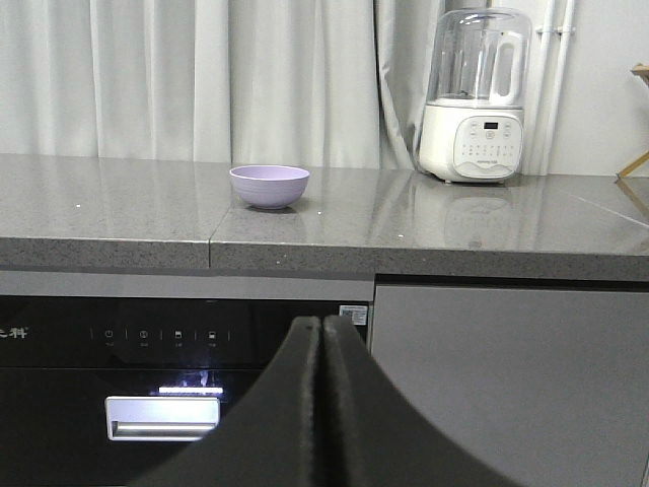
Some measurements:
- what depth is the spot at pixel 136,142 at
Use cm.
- Close to 126.8 centimeters.
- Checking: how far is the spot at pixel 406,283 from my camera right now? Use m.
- Close to 0.706 meters.
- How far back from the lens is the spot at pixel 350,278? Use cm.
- Estimated at 70.0 centimeters.
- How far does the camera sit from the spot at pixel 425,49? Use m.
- Looks like 1.241 meters.
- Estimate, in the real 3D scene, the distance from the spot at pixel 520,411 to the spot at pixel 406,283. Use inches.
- About 11.0 inches apart.
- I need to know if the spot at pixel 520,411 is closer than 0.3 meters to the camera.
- No
